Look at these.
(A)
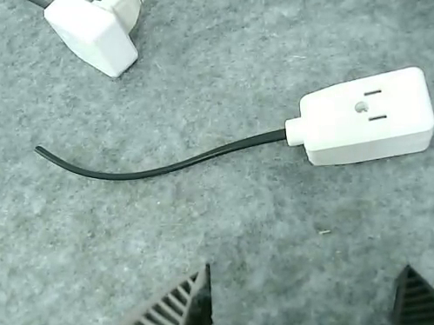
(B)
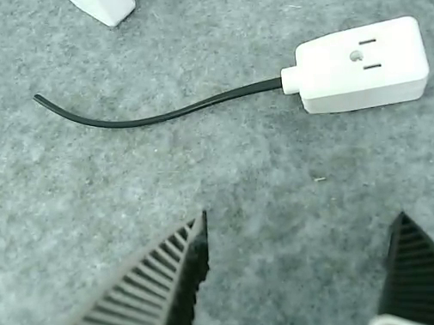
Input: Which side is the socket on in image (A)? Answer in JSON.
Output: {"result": "right"}
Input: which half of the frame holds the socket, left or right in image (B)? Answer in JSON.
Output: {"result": "right"}
